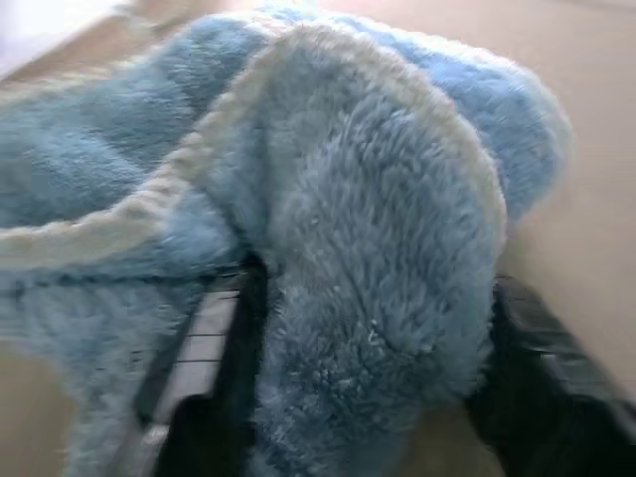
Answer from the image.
**Taking depth into account, what's the distance between pixel x=302, y=352 and pixel x=407, y=309? In cm, please. Say it as you would aloud.**
two centimetres

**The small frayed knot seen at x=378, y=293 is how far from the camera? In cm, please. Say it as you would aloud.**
not visible

**depth of the towel seen at x=378, y=249
In cm, please. Say it as you would aloud.**
seven centimetres

